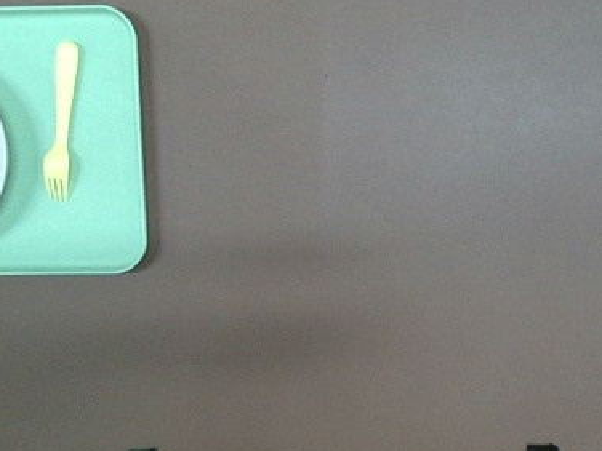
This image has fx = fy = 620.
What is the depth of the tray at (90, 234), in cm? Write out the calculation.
Real size ≈ 26.6 cm
Edge pixels: (5, 9), (8, 275)
Size in the image = √((8 − 5)² + (275 − 9)²) = 266 px
Depth = focal length × real size / size in the image = 620 × 26.6 / 266 = 62.0 cm
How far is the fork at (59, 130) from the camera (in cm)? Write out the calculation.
Real size ≈ 15.5 cm
Edge pixels: (54, 199), (66, 42)
Size in the image = √((66 − 54)² + (199 − 42)²) = 157 px
Depth = focal length × real size / size in the image = 620 × 15.5 / 157 = 61.2 cm
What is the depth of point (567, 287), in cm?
62.7
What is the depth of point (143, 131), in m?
0.62
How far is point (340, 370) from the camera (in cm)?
64.0
